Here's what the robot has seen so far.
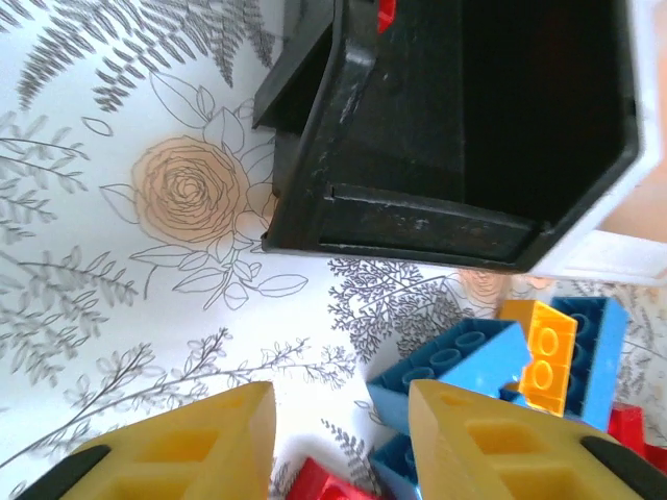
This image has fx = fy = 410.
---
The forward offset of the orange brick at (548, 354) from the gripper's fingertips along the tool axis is 8.1 cm.
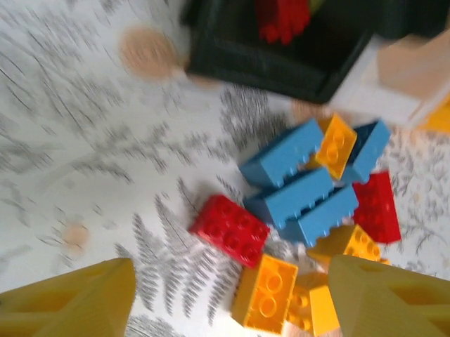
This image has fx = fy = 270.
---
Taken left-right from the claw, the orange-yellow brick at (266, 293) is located 2.5 cm to the right.
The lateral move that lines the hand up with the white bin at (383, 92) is 13.6 cm to the right.
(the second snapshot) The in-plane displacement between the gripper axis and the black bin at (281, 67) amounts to 3.6 cm to the right and 5.3 cm up.
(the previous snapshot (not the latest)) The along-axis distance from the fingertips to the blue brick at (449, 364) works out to 5.3 cm.
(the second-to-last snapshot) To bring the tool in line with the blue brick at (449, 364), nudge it right.
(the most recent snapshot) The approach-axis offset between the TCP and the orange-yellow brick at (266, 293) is 6.3 cm.
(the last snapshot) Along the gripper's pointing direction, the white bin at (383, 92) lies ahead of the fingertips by 17.8 cm.
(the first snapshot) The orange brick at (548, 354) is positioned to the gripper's right.
